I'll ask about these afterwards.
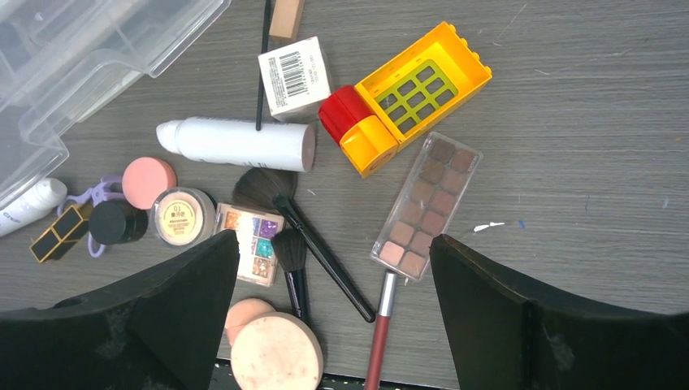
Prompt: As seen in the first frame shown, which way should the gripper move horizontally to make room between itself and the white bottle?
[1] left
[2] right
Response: 2

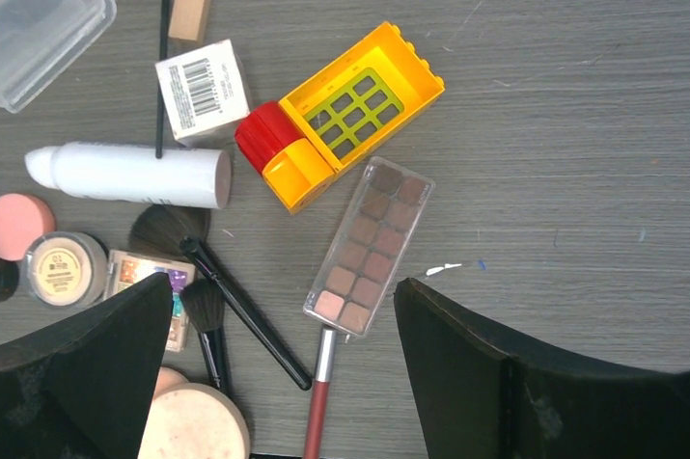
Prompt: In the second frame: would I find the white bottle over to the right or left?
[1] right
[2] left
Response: 2

